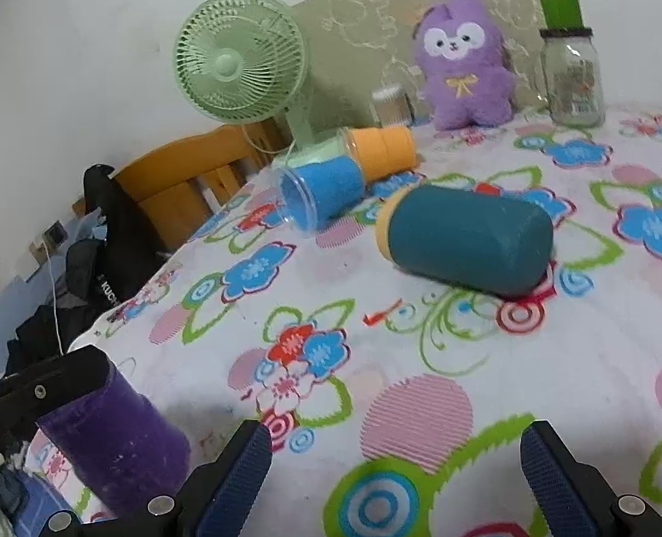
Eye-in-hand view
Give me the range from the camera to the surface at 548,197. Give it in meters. About 0.300 m
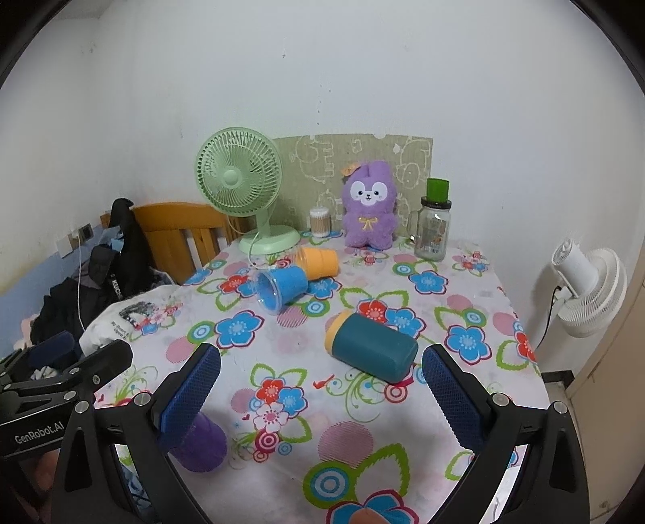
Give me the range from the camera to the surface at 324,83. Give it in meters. About 0.512 m
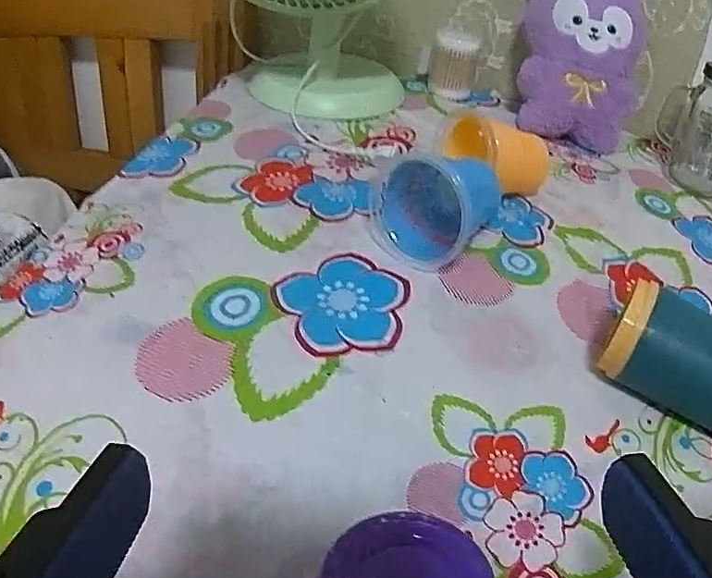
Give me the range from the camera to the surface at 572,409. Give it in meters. About 0.305 m
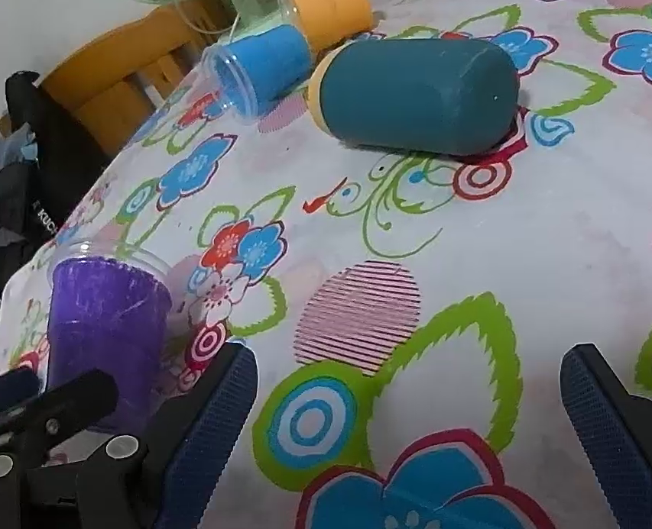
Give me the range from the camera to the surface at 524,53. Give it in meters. About 0.269 m
